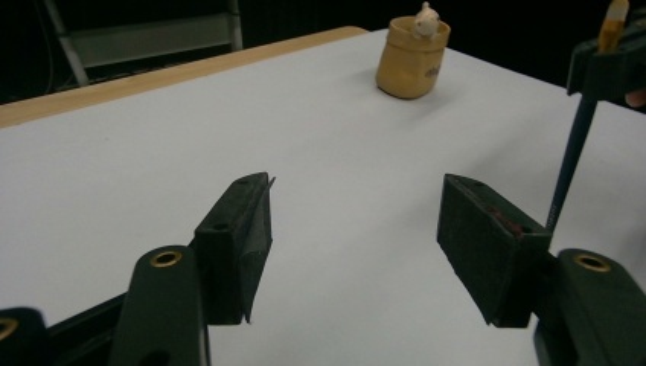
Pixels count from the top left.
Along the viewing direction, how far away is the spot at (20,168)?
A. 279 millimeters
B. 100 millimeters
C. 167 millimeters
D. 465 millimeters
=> A. 279 millimeters
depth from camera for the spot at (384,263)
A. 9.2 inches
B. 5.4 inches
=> A. 9.2 inches
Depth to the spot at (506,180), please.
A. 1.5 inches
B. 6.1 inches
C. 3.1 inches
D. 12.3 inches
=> D. 12.3 inches
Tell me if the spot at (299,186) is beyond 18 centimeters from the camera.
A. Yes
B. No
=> A. Yes
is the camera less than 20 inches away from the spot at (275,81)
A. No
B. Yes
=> B. Yes
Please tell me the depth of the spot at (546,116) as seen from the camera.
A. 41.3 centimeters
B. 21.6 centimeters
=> A. 41.3 centimeters
